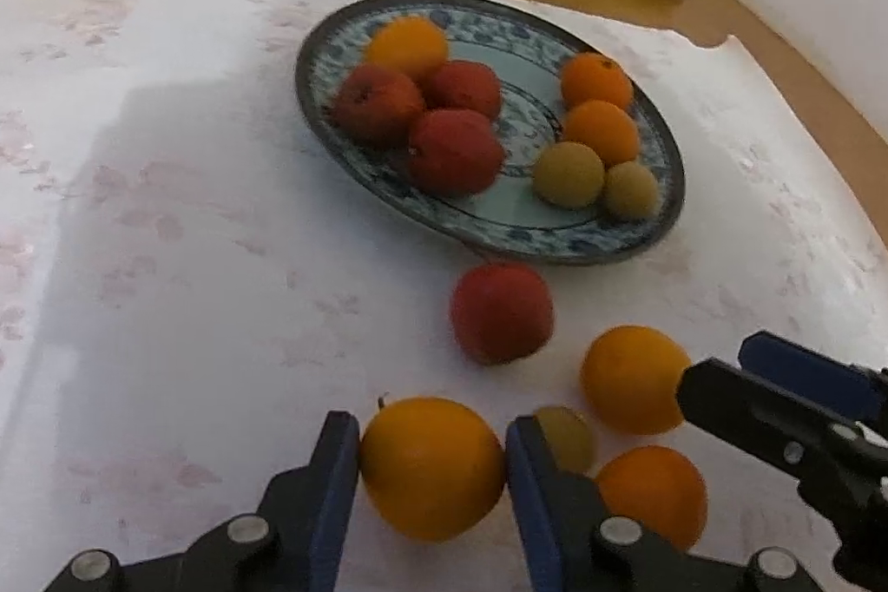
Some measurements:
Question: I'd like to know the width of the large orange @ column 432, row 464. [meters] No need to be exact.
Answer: roughly 0.03 m

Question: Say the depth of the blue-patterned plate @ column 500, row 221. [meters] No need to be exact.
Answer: roughly 0.19 m

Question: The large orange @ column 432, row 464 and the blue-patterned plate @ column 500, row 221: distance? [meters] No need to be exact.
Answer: roughly 0.11 m

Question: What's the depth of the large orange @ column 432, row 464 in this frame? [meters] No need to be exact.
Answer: roughly 0.11 m

